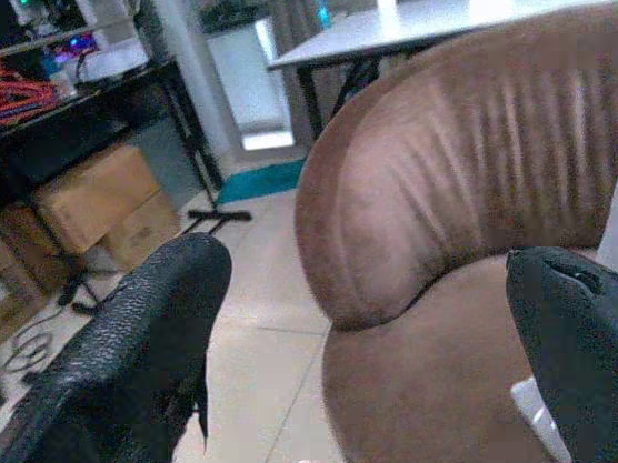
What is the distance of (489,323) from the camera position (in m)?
0.661

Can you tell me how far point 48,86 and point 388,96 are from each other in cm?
107.4

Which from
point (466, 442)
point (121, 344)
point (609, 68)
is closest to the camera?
point (121, 344)

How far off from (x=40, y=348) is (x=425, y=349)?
1436mm

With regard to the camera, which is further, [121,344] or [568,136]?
[568,136]

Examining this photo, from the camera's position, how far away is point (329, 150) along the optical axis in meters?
0.730

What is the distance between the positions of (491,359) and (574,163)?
1.170ft

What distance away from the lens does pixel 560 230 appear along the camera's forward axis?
75.7 centimetres

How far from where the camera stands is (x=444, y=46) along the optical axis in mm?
805

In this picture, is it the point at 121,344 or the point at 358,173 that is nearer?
the point at 121,344

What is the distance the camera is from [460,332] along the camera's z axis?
2.173 ft

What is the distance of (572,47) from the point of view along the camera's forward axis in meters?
0.705

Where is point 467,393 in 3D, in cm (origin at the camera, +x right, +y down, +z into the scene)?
(20.2, 20.7, 56.9)

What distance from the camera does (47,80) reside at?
1567mm

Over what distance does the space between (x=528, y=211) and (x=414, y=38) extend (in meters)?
0.427

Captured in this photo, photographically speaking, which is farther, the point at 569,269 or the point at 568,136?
the point at 568,136

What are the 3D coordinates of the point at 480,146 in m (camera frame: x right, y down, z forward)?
(0.291, -0.145, 0.753)

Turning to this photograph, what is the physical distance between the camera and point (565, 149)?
0.716 meters

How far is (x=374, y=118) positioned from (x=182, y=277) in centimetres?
70.5

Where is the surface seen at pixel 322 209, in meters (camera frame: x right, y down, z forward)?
(0.022, -0.034, 0.689)

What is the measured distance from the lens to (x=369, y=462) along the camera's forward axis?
57.7cm

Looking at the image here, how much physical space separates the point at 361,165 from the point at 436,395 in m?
0.349

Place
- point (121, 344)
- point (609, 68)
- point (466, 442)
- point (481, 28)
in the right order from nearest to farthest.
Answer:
point (121, 344)
point (466, 442)
point (609, 68)
point (481, 28)
